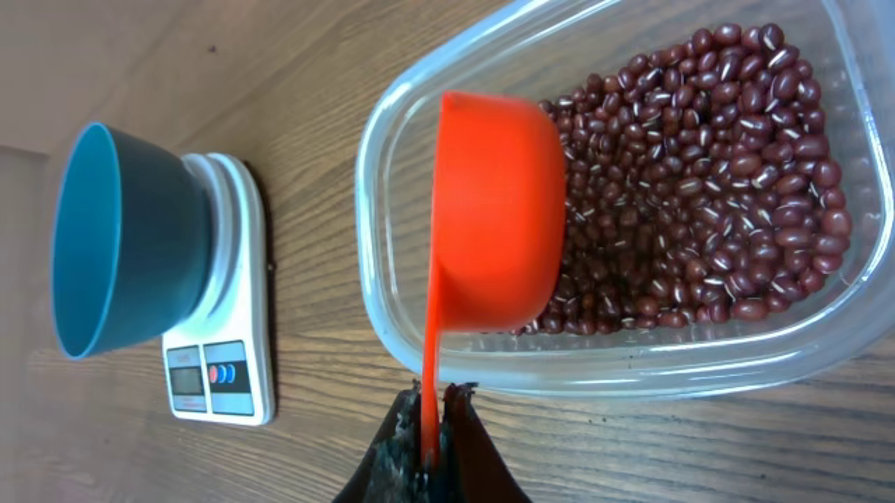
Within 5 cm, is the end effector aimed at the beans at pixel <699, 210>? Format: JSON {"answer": false}
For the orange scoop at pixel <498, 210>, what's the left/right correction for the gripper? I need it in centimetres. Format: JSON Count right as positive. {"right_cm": 1.1}
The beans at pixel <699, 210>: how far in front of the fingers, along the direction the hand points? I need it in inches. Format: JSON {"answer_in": 2.8}
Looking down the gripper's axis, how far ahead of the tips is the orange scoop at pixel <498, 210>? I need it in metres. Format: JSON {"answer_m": 0.017}
